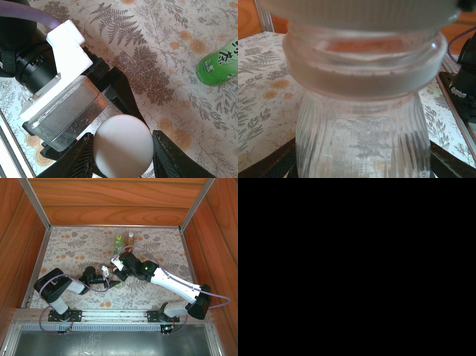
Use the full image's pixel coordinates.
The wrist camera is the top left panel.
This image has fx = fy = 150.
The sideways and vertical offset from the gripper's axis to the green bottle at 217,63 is 171 mm to the right and 0 mm up.
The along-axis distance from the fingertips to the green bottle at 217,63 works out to 178 mm.
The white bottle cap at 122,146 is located 9 mm from the end effector's fingertips.
